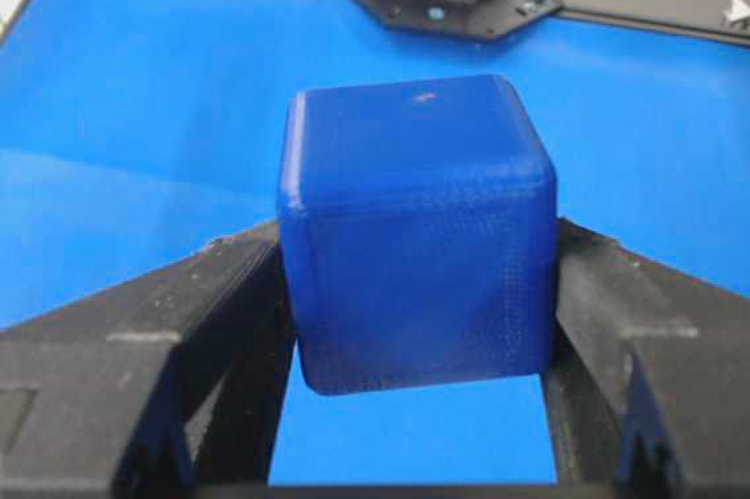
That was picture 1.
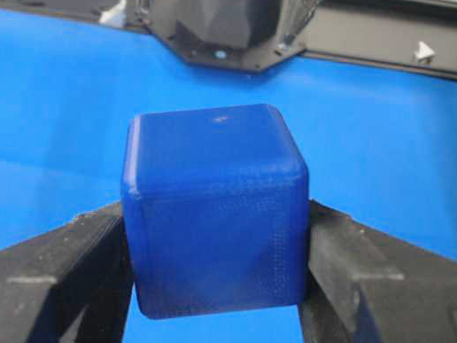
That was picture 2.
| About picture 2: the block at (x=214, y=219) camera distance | 121 millimetres |
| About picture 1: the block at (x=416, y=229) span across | 38 millimetres |
